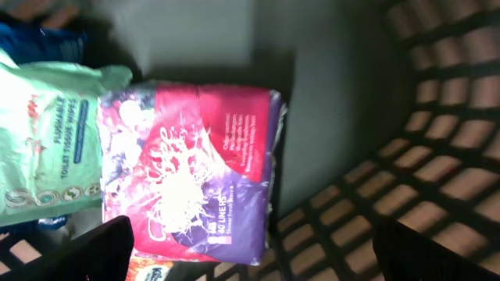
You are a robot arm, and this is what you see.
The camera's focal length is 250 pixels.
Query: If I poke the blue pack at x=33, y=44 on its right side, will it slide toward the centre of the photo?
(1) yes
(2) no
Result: (2)
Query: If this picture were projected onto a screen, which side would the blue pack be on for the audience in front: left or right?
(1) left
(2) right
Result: (1)
